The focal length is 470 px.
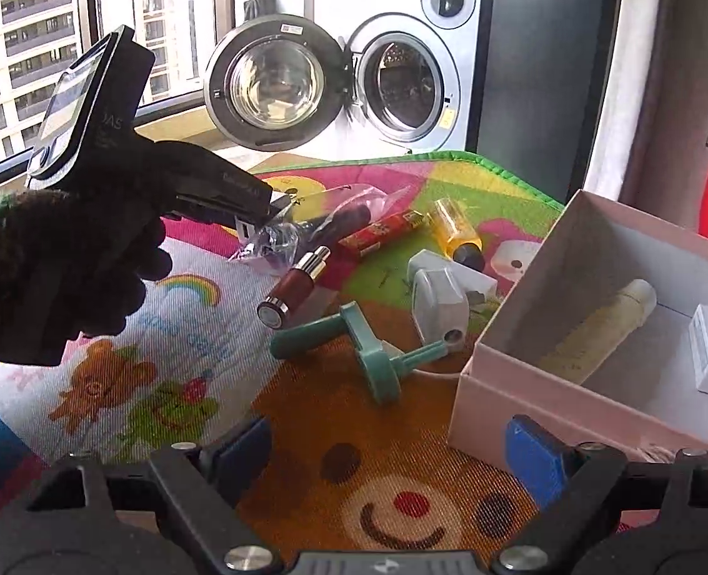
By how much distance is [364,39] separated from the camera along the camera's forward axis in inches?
56.34

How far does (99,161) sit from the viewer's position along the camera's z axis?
21.5cm

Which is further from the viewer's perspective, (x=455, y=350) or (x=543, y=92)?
(x=543, y=92)

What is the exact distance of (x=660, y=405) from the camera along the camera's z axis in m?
0.23

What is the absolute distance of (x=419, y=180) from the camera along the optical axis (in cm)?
45.5

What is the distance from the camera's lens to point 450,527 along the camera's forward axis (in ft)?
0.60

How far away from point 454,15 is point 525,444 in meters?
1.34

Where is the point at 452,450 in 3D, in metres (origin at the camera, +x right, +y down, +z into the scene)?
(0.047, 0.080, 0.215)

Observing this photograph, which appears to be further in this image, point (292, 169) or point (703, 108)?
point (703, 108)

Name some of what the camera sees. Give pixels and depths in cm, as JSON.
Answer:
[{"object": "pink box", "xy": [512, 384], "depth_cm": 17.4}, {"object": "washing machine", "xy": [412, 77], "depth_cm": 146.9}, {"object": "red tube", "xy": [384, 230], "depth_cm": 36.4}, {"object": "brown lipstick", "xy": [297, 287], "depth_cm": 28.8}, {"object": "green handle", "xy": [362, 352], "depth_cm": 23.2}, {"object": "cream tube", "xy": [600, 327], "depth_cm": 25.5}]

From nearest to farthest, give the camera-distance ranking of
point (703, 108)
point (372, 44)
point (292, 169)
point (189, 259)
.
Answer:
point (189, 259) < point (292, 169) < point (703, 108) < point (372, 44)

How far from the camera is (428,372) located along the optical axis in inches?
9.93

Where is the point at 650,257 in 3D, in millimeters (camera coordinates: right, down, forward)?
(212, -24, 286)

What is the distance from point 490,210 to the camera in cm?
41.0

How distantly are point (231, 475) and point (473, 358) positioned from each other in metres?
0.11

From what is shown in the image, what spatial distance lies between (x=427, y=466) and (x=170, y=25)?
2404mm

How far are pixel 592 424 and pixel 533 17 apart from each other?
1.19 m

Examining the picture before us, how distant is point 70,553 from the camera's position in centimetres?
4.9
